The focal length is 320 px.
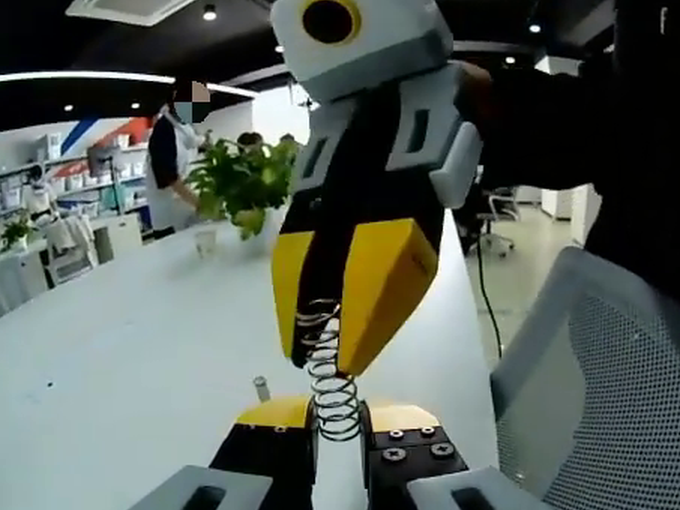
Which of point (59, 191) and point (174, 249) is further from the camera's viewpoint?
point (59, 191)

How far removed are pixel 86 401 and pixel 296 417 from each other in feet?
1.266

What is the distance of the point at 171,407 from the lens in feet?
0.952

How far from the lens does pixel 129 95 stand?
3.157 m

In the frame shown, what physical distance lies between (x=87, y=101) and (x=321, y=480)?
4422 millimetres

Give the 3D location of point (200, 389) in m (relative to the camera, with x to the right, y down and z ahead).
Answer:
(-0.163, 0.159, 0.323)

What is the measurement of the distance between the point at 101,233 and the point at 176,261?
1891 mm

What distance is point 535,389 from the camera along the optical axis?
8.88 inches

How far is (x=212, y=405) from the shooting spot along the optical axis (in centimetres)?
29.7

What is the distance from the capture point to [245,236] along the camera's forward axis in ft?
2.448

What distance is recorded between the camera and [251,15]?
2.571 metres

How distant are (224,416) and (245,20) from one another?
3.703m

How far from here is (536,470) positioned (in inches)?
6.63

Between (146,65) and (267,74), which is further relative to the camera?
(267,74)

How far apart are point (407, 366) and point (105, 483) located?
351 mm

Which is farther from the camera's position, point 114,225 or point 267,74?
point 267,74

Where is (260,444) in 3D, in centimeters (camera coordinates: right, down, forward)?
(-2.1, 5.3, 7.4)

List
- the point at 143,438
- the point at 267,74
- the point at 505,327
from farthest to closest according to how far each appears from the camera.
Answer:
the point at 267,74
the point at 505,327
the point at 143,438

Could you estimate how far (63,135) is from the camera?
2.446 meters

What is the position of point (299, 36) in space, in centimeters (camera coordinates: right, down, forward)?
(-1.8, -10.3, 12.2)

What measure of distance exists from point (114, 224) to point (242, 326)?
95.26 inches

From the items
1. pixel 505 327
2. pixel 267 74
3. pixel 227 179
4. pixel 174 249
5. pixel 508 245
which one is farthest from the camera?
pixel 267 74

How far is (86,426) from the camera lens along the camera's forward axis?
236mm
